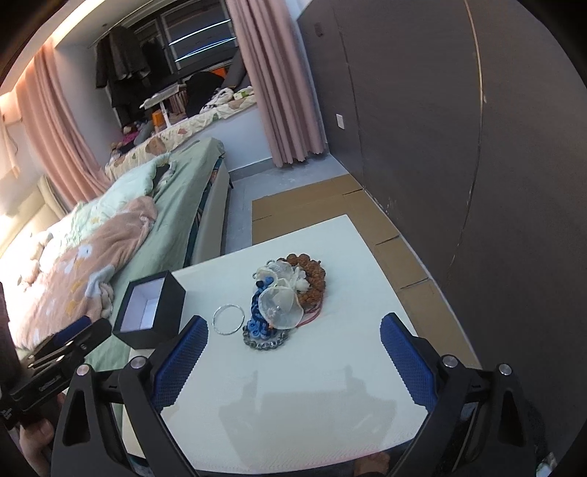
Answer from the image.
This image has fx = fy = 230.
The spot at pixel x=299, y=219 is at a depth of 121 cm.
In this image, the depth of the spot at pixel x=275, y=112 is roughly 138 cm.
The estimated depth of the spot at pixel x=234, y=368 from the camera is 26 cm.
The spot at pixel x=252, y=72 and the spot at pixel x=234, y=368 sit about 164 cm from each other.
The Euclidean distance from the spot at pixel x=413, y=241 to the spot at pixel x=299, y=219 measures 61 cm.
The distance of the spot at pixel x=303, y=182 from the spot at pixel x=347, y=330 is about 137 cm.
